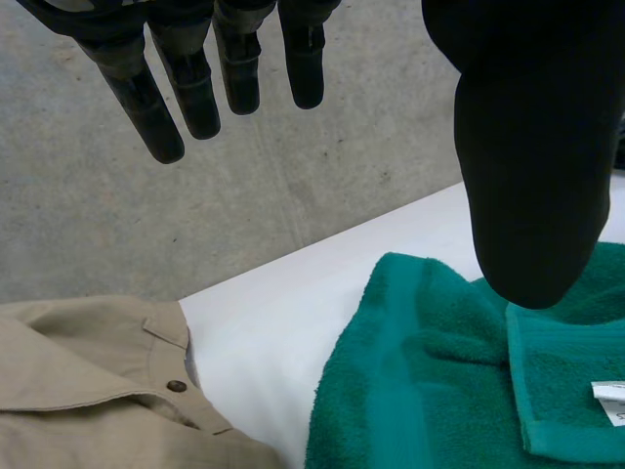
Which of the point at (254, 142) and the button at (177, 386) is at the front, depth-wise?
button at (177, 386)
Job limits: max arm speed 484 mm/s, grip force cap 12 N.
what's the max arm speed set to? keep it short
484 mm/s
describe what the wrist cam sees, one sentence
Black robot fingers hang over a white surface holding a tan garment with a button and a green towel, with a grey concrete floor beyond.
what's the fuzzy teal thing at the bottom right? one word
Towel
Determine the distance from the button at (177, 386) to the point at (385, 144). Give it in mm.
592
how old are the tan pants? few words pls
Can't tell from the photo
